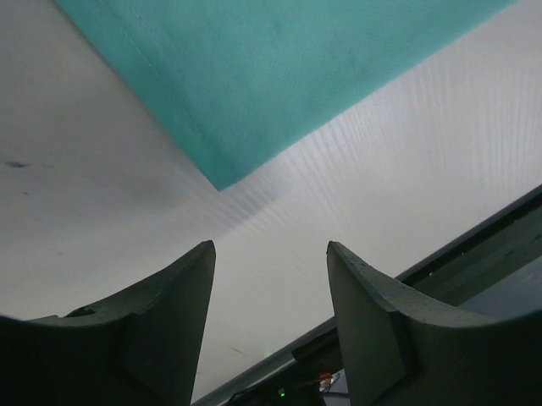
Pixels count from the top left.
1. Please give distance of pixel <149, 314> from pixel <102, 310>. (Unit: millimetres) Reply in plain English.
From pixel <149, 314> to pixel <102, 310> it is 10 mm.
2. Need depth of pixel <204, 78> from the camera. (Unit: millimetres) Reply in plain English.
Seen from the camera, pixel <204, 78> lies at a depth of 121 mm.
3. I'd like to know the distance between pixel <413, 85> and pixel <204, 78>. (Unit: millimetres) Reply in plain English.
Straight-line distance, pixel <413, 85> to pixel <204, 78>: 107 mm.
